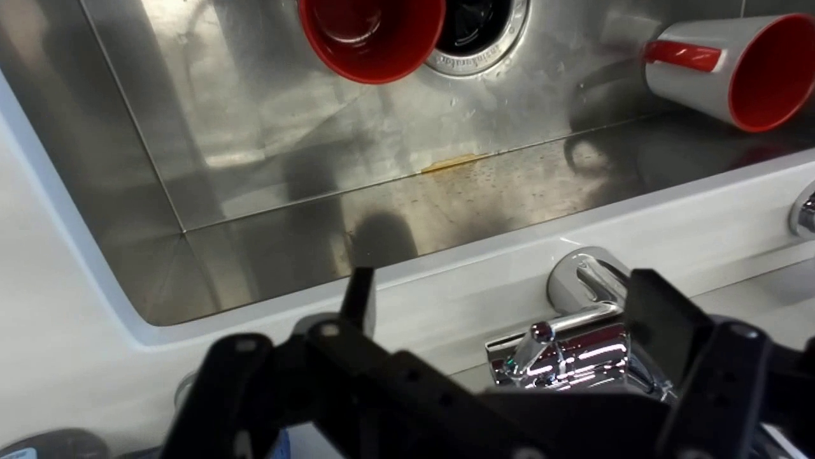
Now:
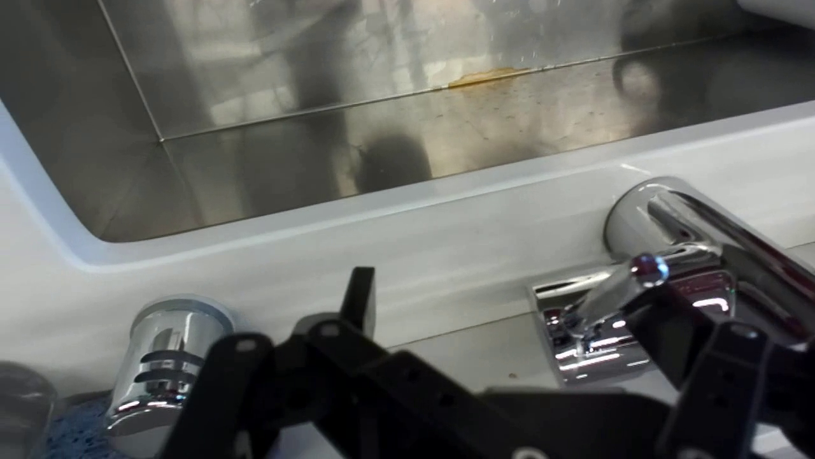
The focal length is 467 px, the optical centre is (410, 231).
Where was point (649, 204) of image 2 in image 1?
[578, 269]
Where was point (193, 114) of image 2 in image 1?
[210, 209]
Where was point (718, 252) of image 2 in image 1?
[621, 309]
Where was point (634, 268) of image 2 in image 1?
[536, 330]
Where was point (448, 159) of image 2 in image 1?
[420, 241]
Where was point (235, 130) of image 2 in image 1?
[245, 220]
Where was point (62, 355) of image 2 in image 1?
[116, 420]
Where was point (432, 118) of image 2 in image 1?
[409, 203]
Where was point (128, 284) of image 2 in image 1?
[172, 359]
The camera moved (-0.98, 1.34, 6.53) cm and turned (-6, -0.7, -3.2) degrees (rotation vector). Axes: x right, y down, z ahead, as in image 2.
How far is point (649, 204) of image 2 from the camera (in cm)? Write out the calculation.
In image 1: (578, 269)
Lens distortion: small
With the camera's turn undone = (578, 269) rotated by (6, 0.7, 3.2) degrees = (583, 230)
Disparity in x = 583 - 649 = -66 px
Pixels from centre = 583 - 410 = 173 px
Depth = (focal length · move right - pixels from centre · move ahead) / disparity = (467 · (-0.98) - 173 · 6.53) / (-66) = (-457.66 - 1129.69) / (-66) = -1587.35 / (-66) = 24.1 cm
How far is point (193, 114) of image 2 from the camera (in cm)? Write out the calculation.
In image 1: (210, 209)
Lens distortion: small
With the camera's turn undone = (210, 209) rotated by (6, 0.7, 3.2) degrees = (217, 149)
Disparity in y = 149 - 114 = 35 px
Pixels from centre = 149 - 231 = -82 px
Depth = (focal length · move down - pixels from centre · move ahead) / disparity = (467 · 1.34 - (-82) · 6.53) / 35 = (625.78 - (-535.46)) / 35 = 1161.24 / 35 = 33.2 cm
